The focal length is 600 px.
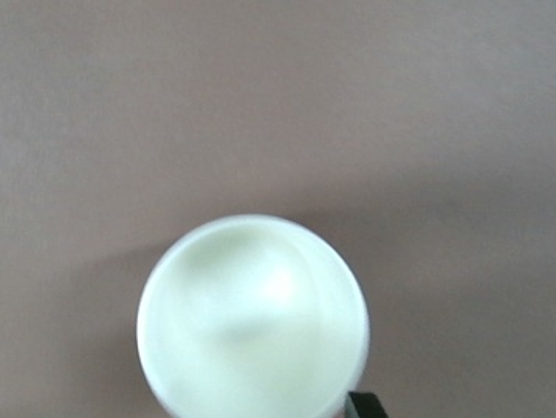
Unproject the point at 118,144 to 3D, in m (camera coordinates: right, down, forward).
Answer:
(-0.074, -0.030, 0.271)

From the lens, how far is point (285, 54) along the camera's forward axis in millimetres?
282

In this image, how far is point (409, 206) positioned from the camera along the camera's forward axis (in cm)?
29.5

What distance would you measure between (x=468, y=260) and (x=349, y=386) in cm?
12.5

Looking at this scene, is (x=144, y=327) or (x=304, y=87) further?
(x=304, y=87)

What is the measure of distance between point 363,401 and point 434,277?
163 mm

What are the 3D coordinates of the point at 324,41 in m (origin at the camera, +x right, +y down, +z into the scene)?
(0.021, -0.079, 0.285)

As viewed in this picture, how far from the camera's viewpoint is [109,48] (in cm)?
26.9

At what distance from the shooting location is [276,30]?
0.281 m

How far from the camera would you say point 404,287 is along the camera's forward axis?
0.296 metres

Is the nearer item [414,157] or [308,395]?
[308,395]

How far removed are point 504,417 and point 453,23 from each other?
0.191 metres

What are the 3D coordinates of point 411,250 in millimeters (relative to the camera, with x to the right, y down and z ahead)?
(62, 19, 296)

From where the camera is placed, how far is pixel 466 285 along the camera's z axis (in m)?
0.301

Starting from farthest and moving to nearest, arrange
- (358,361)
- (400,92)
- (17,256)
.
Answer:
(400,92) > (17,256) > (358,361)

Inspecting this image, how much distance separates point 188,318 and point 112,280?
70 millimetres

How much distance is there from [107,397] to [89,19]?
6.94 inches

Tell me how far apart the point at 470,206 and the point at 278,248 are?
4.74 inches

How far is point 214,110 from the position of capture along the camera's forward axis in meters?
0.278

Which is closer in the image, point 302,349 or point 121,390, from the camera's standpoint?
point 302,349

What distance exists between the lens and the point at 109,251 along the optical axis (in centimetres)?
27.3

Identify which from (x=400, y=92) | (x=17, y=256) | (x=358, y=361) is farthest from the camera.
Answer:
(x=400, y=92)

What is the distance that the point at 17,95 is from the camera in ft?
0.862
